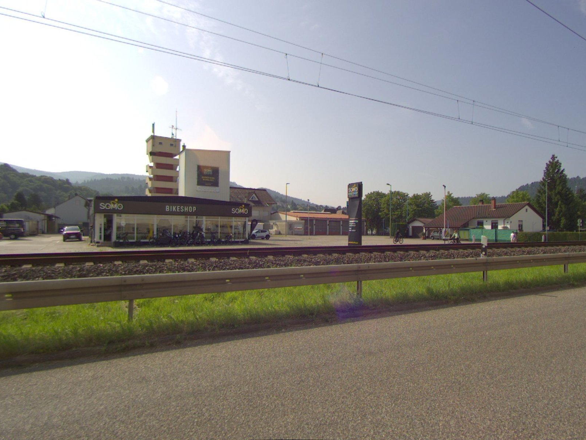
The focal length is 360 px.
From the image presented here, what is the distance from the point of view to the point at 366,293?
282 inches

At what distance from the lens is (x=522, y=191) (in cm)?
7549

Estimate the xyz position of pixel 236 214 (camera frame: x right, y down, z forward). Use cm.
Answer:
(-581, -56, 3712)

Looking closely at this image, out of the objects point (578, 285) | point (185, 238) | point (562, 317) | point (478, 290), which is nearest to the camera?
point (562, 317)

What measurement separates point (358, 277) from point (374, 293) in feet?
1.78

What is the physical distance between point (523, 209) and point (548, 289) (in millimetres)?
55979

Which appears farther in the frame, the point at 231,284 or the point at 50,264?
the point at 50,264

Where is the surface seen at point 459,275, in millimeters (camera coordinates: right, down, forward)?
(4432, 1428, 9575)

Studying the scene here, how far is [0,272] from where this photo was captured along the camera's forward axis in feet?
24.3

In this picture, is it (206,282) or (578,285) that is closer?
(206,282)

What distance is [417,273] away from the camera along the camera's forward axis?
7.55 meters

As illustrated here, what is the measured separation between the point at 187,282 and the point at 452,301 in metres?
5.08

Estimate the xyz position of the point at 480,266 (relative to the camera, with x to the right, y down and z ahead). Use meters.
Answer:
(4.51, 1.07, 8.68)

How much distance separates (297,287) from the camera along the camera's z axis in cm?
746

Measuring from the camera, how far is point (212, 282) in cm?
539

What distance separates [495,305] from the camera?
6.76 meters

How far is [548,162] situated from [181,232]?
60952 mm

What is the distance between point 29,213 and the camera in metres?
72.7

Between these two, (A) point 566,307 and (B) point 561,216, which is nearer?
(A) point 566,307

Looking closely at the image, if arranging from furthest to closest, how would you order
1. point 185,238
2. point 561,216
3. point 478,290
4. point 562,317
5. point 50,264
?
point 561,216 > point 185,238 > point 50,264 > point 478,290 > point 562,317

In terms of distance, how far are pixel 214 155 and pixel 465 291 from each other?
58997mm

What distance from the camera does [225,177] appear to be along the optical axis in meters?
63.5

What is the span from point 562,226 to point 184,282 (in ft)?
235
